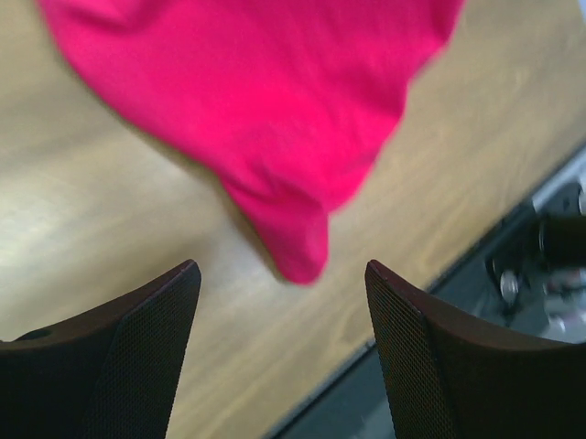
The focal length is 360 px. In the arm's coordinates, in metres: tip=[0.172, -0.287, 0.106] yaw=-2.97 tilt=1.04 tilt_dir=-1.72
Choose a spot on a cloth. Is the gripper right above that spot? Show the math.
Cloth: at (281, 93)
Spot straight below the gripper: (218, 264)
Offset right in the image ≈ 0.042 m
Offset up in the image ≈ 0.120 m
Image right, in the arm's axes = (cos(yaw), sin(yaw)) = (cos(-2.97), sin(-2.97)) = (-0.985, -0.171)
Image up, in the arm's axes = (-sin(yaw), cos(yaw)) = (0.171, -0.985)
Move = offset right × image right + offset up × image up = 0.042 × (-0.985, -0.171) + 0.120 × (0.171, -0.985) = (-0.021, -0.125) m
New position = tip + move = (0.172, -0.287) + (-0.021, -0.125) = (0.151, -0.412) m
Distance to move = √((-0.021)² + (-0.125)²) = 0.127 m
Lined up (within 0.02 m)? 0.127 ≥ 0.02, so no
